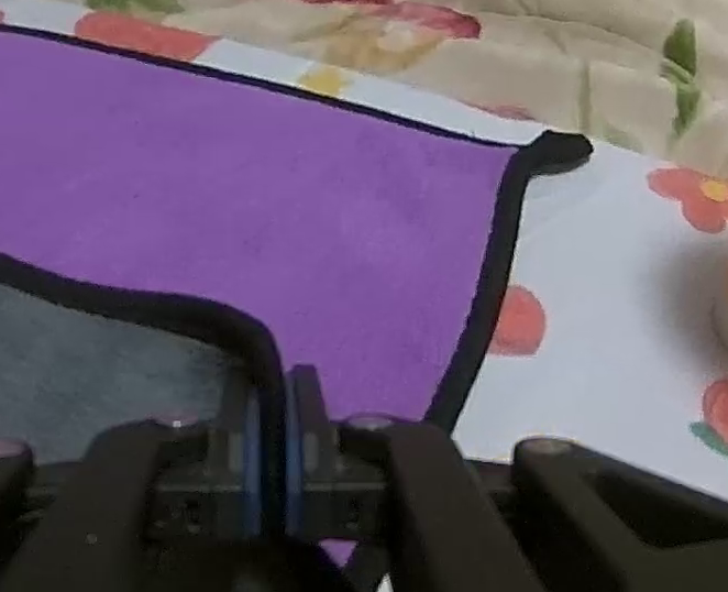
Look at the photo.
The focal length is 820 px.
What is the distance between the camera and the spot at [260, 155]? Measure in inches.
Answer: 11.8 in.
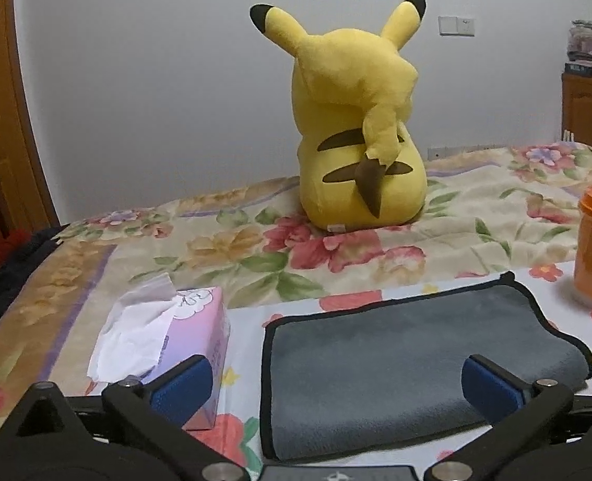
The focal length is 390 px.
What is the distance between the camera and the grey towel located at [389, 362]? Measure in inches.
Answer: 13.3 in.
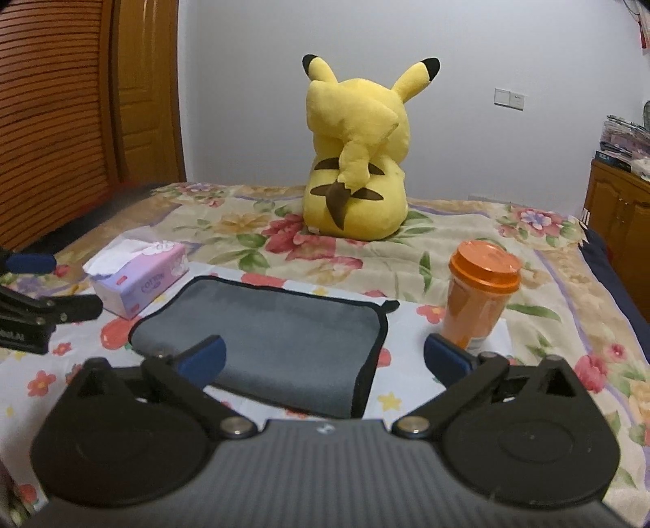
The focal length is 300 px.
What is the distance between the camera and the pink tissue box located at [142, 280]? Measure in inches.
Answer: 15.4 in.
